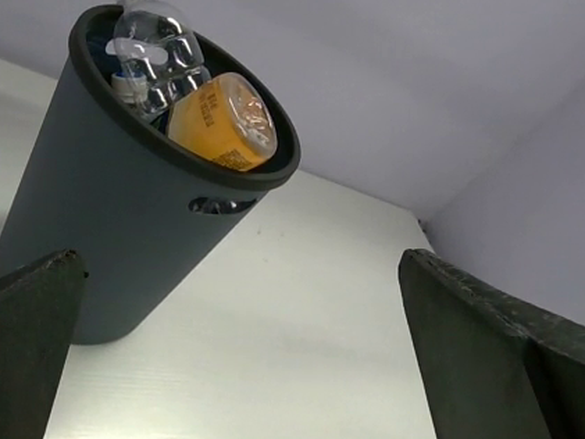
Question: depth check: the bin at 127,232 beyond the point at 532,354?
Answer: yes

